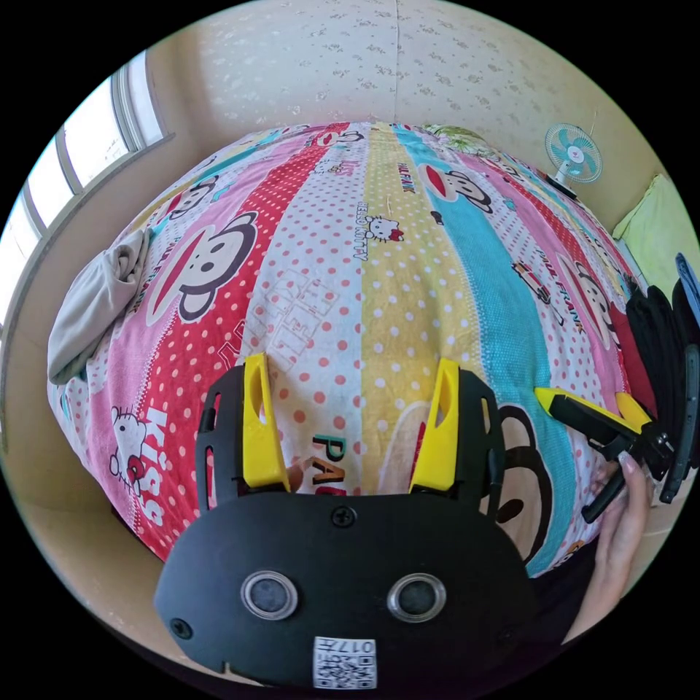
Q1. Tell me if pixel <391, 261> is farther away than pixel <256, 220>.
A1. No.

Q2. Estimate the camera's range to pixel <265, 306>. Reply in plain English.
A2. Maybe 15.9 centimetres.

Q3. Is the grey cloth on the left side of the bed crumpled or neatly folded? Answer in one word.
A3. Crumpled

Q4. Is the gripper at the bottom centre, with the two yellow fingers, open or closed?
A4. The gripper is open, with its yellow fingers spread apart.

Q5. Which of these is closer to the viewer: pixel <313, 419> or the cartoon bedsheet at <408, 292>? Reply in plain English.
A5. Closer: pixel <313, 419>

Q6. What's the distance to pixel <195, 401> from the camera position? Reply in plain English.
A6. It's roughly 12.7 centimetres from the lens.

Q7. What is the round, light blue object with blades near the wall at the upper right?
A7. It is an electric fan.

